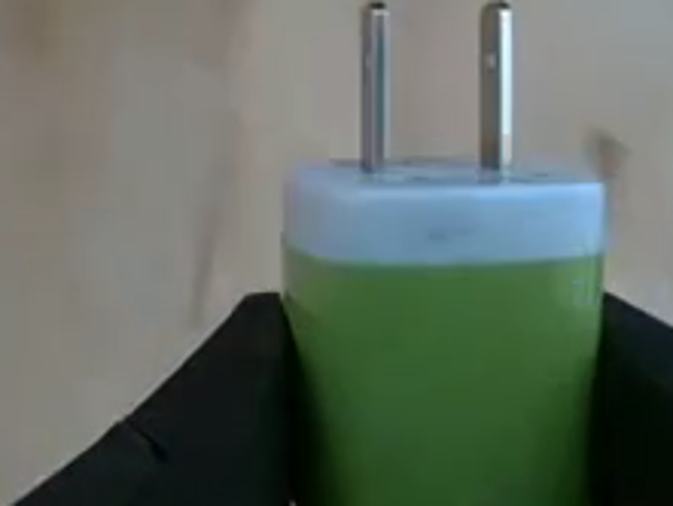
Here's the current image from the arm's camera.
What is the distance between the camera and the plug at 443,358? Measure in cm. Digits only. 9.1
Estimate depth: point 470,41. Measure in cm. Digits only. 31.5
Find the distance between point 303,336 and the camera. Measure in cm. Digits only. 9.4
Would point 217,278 be more than 41 centimeters from the camera in this shot? (Y/N) N
